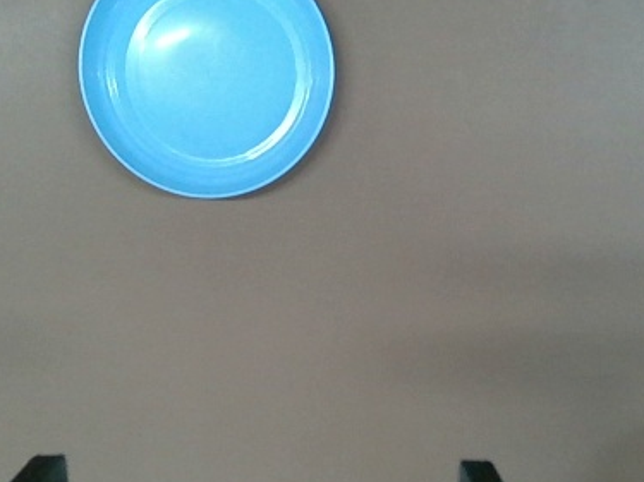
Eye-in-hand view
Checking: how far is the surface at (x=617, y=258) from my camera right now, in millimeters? I'd say 574 millimeters.
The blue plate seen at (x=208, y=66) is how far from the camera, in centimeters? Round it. About 53 centimeters from the camera.
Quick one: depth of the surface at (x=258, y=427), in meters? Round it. It's 0.60 meters away.
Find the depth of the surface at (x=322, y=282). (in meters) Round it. Approximately 0.57 meters.
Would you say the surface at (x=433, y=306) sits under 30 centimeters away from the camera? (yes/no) no
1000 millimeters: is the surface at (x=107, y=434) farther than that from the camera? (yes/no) no
